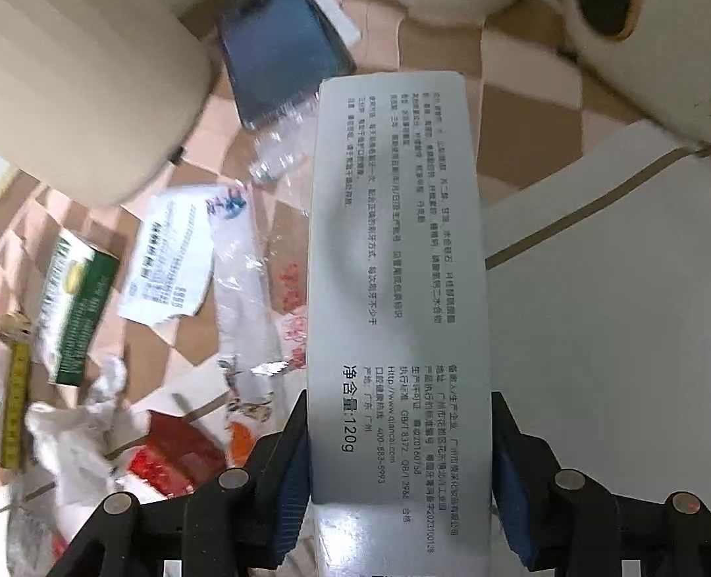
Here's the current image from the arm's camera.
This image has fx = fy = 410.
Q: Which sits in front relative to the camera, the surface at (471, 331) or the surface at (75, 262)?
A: surface at (471, 331)
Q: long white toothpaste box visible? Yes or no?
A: Yes
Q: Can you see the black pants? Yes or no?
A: No
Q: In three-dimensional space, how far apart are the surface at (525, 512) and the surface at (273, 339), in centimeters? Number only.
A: 12.4
